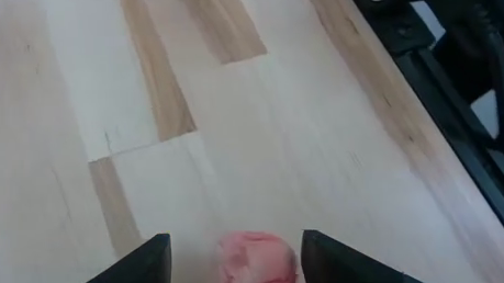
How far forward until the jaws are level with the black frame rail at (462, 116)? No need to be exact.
6 centimeters

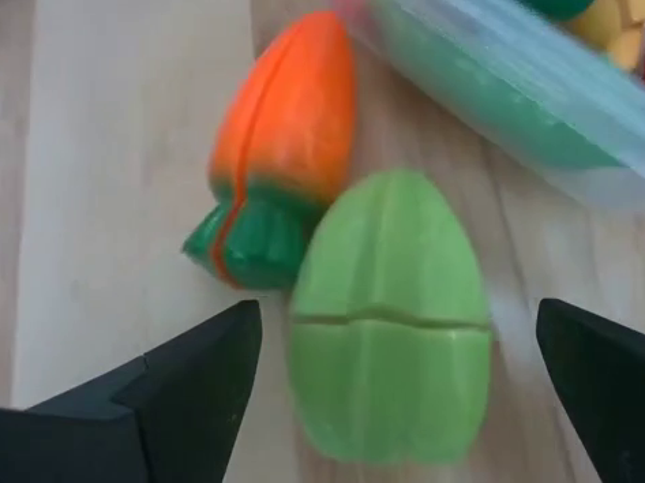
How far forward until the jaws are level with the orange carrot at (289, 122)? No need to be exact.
3 centimeters

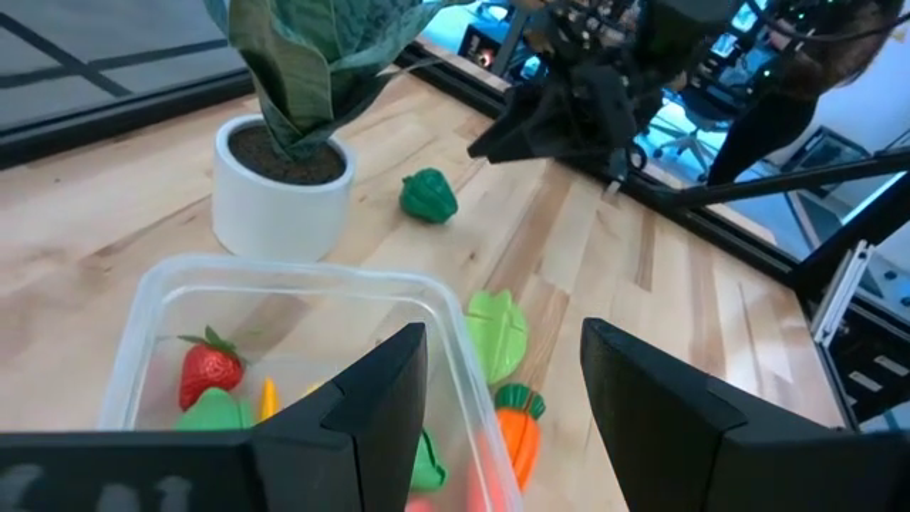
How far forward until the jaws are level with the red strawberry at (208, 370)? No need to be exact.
11 centimeters

